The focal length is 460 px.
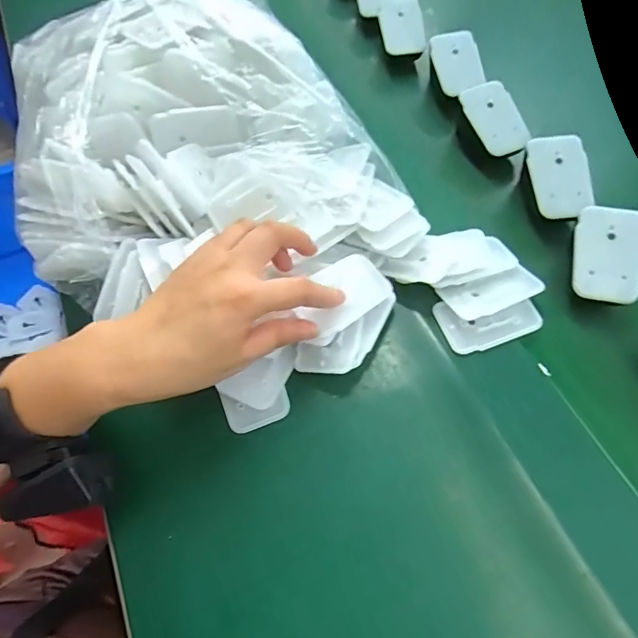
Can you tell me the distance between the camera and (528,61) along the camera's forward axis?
693 mm

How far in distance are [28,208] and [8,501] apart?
203 millimetres

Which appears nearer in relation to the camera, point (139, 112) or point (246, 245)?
point (246, 245)

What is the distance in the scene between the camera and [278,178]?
0.34m

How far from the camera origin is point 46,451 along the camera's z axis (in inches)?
10.49

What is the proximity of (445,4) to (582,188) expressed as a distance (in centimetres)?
41.9

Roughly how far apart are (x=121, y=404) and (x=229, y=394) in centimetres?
7.2

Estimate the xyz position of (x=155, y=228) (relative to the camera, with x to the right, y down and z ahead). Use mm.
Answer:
(-130, -71, 367)

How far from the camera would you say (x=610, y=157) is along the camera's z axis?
2.485 feet

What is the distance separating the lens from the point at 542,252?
1.203ft

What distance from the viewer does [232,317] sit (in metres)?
0.25

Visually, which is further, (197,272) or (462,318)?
(462,318)

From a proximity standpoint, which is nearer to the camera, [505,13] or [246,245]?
[246,245]

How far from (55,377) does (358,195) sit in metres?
0.23

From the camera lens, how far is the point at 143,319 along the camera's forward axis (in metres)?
0.26

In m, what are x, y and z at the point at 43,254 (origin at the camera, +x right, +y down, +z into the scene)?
(-0.198, -0.047, 0.334)

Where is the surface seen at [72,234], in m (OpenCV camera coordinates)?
(-0.178, -0.061, 0.334)

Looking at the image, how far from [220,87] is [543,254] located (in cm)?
27.7

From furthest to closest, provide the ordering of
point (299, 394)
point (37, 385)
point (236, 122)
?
point (236, 122) > point (299, 394) > point (37, 385)

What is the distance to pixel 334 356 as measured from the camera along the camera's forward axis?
0.31 metres

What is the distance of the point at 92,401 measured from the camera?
25.0cm

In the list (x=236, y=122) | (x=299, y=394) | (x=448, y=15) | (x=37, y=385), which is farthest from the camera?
(x=448, y=15)

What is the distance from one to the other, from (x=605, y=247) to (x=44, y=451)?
381 mm
